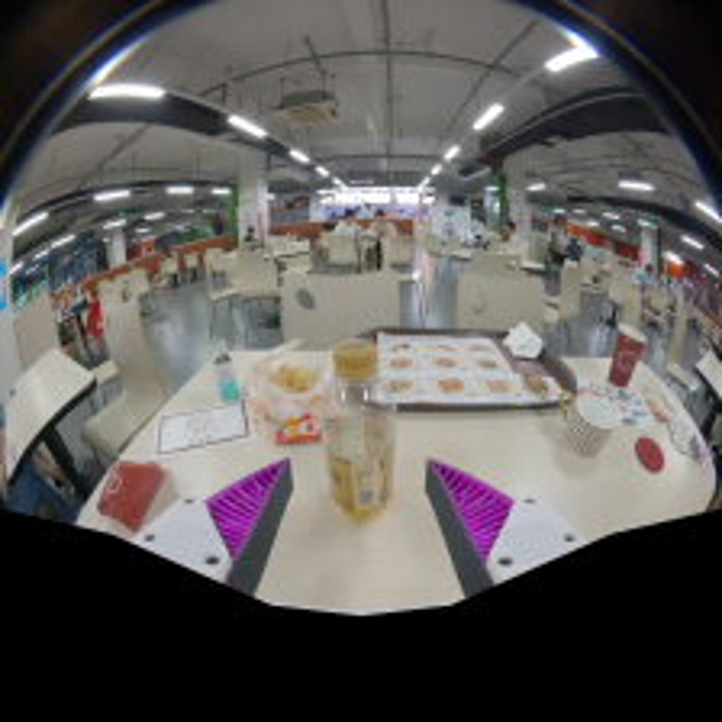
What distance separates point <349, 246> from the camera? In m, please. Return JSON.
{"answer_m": 3.659}

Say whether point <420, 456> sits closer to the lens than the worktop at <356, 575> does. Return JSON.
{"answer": false}

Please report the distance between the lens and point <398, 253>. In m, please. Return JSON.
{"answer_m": 3.768}

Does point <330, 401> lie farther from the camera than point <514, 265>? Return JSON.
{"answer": false}

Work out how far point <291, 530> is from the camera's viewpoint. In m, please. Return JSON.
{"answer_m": 0.239}

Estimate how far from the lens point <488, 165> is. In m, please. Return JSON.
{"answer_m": 5.121}

